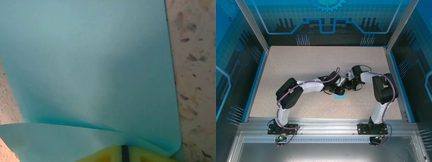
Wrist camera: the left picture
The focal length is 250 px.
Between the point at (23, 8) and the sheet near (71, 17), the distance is 0.029 meters.
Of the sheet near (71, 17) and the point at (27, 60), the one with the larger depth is the point at (27, 60).
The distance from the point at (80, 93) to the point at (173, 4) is 0.054 meters.
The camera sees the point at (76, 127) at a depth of 0.110 meters.
